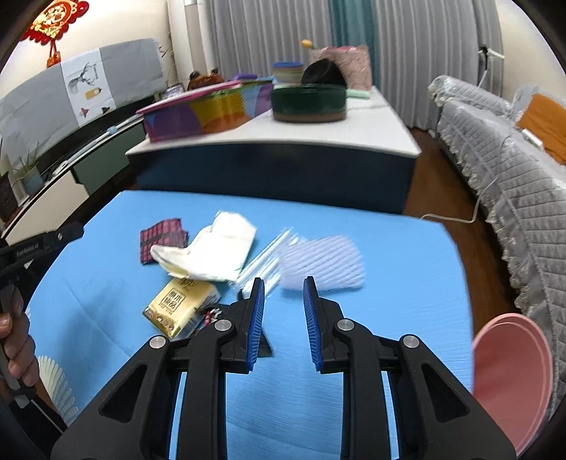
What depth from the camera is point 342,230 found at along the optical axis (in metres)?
0.277

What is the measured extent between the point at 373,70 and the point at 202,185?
191.5cm

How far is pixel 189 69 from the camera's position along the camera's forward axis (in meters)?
1.372

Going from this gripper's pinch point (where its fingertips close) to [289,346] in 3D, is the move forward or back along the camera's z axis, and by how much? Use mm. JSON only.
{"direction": "forward", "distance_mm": 48}

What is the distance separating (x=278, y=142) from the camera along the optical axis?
0.919ft

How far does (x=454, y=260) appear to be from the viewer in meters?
0.217

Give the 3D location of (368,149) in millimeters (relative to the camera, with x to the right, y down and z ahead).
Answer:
(108, -104, 245)

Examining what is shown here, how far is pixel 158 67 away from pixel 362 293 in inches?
77.19

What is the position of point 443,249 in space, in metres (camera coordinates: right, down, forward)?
(0.214, 0.023, 0.233)

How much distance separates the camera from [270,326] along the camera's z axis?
194 millimetres

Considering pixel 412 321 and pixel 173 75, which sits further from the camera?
pixel 173 75

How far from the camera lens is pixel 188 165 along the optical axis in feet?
1.178

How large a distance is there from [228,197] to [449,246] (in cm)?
35.6

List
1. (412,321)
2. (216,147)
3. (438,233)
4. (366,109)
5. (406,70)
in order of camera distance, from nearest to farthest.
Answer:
(412,321) < (438,233) < (216,147) < (366,109) < (406,70)

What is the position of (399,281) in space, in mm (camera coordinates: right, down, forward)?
(129, 55, 211)

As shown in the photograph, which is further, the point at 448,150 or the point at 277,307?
the point at 448,150

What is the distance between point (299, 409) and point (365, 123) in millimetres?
403

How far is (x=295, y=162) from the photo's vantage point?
0.291 m

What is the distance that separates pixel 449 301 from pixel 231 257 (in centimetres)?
25.8

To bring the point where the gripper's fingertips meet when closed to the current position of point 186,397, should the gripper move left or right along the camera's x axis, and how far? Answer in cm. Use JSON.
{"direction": "left", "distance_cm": 2.7}

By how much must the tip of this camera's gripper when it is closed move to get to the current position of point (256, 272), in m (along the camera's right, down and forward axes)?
(-0.029, 0.007, 0.102)

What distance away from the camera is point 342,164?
27.0cm

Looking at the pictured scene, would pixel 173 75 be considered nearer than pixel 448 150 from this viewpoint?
No

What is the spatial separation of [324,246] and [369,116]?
0.320m

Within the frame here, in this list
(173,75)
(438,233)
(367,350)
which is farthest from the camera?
(173,75)

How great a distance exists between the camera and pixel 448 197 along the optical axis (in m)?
0.814

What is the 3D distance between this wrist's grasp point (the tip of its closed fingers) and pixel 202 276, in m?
0.101
